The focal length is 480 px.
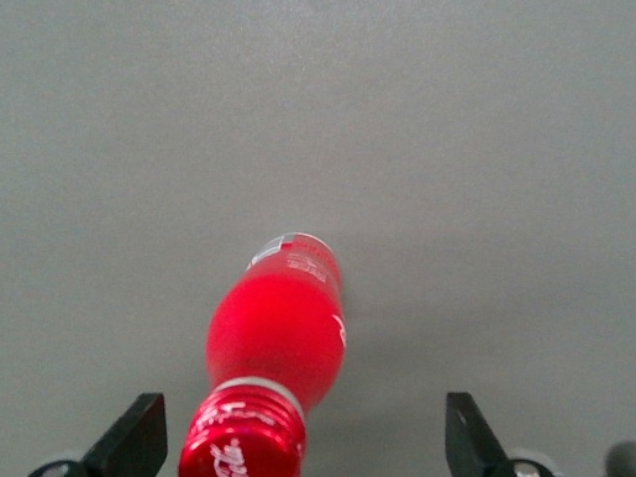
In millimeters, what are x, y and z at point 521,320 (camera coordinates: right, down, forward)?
(127, 51, 292)

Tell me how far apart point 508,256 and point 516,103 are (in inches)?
3.56

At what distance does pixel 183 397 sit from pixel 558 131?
27.8cm

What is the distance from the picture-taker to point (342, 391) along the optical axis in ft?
0.979

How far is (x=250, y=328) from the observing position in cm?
14.2

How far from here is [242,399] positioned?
0.102 meters

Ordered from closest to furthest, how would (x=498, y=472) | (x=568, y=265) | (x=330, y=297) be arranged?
(x=498, y=472), (x=330, y=297), (x=568, y=265)

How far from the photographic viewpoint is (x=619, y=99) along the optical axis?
27.1 cm

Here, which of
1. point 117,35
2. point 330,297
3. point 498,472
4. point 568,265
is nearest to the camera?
point 498,472

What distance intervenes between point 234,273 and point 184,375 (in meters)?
0.072

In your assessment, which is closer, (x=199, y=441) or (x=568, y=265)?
(x=199, y=441)

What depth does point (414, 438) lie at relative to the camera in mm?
304

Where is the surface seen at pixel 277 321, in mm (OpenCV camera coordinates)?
(-12, 25, 144)

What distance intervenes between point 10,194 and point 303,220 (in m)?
0.171

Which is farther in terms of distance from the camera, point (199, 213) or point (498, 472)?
point (199, 213)

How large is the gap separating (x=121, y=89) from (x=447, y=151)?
0.622 feet

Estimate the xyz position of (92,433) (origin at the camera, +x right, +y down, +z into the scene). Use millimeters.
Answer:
(-143, 123, 302)

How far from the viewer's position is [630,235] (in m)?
0.284

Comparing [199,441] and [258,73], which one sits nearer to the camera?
[199,441]

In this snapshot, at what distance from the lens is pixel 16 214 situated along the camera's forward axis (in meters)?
0.281

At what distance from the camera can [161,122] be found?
0.895 feet

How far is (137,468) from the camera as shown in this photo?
0.405 feet
